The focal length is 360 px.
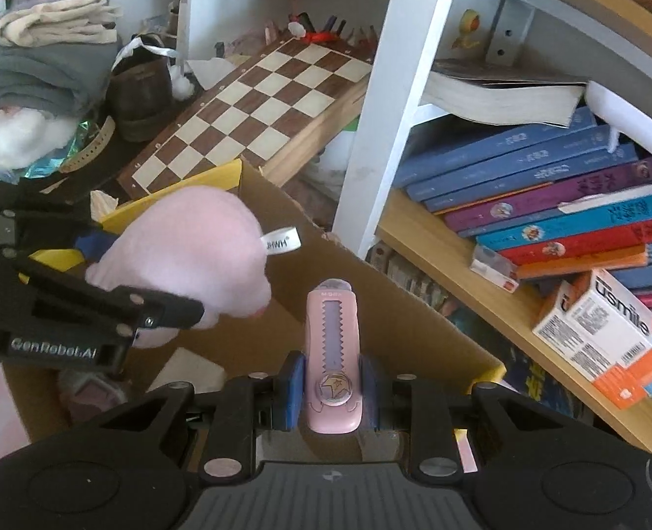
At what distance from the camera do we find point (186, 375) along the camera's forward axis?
0.234 metres

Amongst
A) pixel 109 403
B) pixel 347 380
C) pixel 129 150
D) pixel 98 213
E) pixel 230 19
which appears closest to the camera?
pixel 347 380

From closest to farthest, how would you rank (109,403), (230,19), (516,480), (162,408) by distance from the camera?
(516,480) < (162,408) < (109,403) < (230,19)

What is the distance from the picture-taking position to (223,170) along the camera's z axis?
0.260m

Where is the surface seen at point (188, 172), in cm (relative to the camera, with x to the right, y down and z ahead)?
(-13.1, -8.9, 32.6)

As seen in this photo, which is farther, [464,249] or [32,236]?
[464,249]

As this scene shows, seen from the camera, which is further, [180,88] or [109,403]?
[180,88]

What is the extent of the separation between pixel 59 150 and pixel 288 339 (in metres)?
0.342

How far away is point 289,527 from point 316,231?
0.209m

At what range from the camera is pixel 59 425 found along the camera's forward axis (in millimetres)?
164

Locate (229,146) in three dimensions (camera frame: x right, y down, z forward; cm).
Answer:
(-9.1, -11.3, 32.8)

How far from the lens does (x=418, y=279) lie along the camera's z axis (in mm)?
412

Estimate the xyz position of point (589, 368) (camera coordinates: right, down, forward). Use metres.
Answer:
(0.250, 0.097, 0.271)

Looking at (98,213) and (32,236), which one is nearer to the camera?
(32,236)

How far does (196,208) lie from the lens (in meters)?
0.177

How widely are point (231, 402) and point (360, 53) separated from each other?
38.1 centimetres

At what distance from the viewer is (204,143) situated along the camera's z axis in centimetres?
33.6

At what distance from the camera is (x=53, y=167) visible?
32.2 centimetres

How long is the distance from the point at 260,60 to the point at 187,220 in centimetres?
29.6

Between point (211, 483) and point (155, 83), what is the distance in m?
0.412

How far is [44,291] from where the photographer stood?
4.36 inches

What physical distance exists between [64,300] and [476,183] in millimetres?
350

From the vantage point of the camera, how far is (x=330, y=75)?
34.2 centimetres
